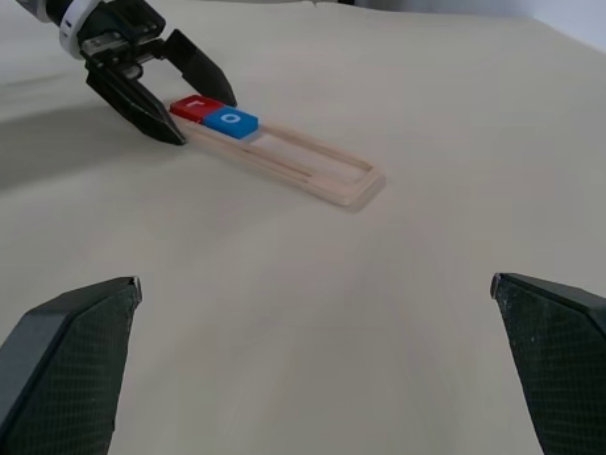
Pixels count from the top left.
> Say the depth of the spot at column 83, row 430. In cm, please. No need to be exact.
7 cm.
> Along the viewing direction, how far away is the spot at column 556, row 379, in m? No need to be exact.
0.08 m.
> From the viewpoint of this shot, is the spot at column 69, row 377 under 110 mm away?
Yes.
